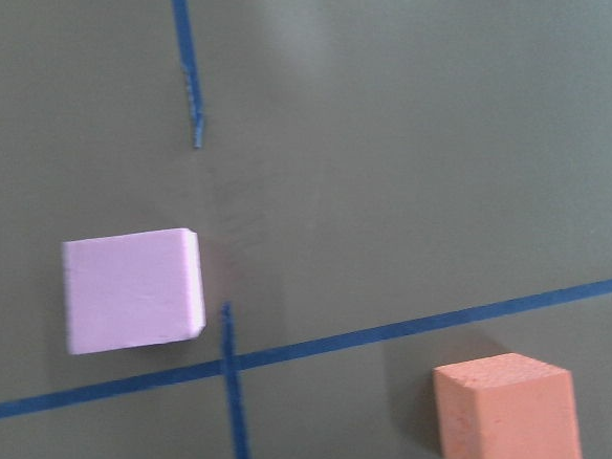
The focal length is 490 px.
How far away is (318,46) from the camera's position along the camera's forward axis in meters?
0.342

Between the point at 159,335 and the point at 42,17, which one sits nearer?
the point at 159,335

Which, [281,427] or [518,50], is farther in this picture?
[518,50]

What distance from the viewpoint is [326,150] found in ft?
1.113

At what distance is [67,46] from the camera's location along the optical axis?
12.60 inches

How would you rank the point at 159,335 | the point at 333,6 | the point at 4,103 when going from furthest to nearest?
the point at 333,6, the point at 4,103, the point at 159,335

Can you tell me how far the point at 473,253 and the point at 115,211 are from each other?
0.247 metres

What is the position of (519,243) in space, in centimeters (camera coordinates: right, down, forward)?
(15.3, 1.0, 35.3)

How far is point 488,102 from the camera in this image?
1.170ft

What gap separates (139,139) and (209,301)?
0.117 metres

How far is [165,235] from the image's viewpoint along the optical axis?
10.35 inches

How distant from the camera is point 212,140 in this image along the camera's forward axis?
329 millimetres

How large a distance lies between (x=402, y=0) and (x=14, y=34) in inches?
10.55

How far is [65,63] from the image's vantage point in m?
0.319

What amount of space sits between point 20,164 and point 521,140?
346 millimetres

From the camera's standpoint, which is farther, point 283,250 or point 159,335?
point 283,250

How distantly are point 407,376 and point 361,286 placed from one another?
0.227 ft

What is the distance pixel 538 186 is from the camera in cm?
35.8

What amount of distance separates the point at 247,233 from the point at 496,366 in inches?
7.26

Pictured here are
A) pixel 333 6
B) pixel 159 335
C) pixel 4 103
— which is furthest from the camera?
pixel 333 6

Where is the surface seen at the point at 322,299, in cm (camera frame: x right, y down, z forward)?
(1.1, 4.8, 33.2)

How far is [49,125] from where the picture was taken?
12.43 inches

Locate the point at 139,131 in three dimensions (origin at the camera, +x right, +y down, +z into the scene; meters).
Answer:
(-0.111, -0.065, 0.323)
